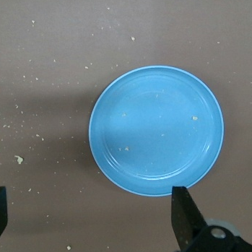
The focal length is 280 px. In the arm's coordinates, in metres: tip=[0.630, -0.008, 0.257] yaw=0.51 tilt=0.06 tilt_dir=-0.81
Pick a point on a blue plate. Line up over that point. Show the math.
Blue plate: pixel (157, 130)
Going straight down, the gripper lands at: (98, 105)
Gap right in the picture ~ 0.088 m
Gap up in the picture ~ -0.046 m
Picture right, in the arm's axes = (cos(yaw), sin(yaw)) = (cos(0.51), sin(0.51)) = (0.873, 0.488)
Picture up, in the arm's axes = (-sin(yaw), cos(yaw)) = (-0.488, 0.873)
Move = gap right * picture right + gap up * picture up = 0.088 * (0.873, 0.488) + (-0.046) * (-0.488, 0.873) = (0.099, 0.003) m
Target = tip + move = (0.630, -0.008) + (0.099, 0.003) = (0.729, -0.005) m
Distance to move = sqrt(0.099**2 + 0.003**2) = 0.099 m
Lined up before the move (within 0.02 m)? 0.099 >= 0.02, so no
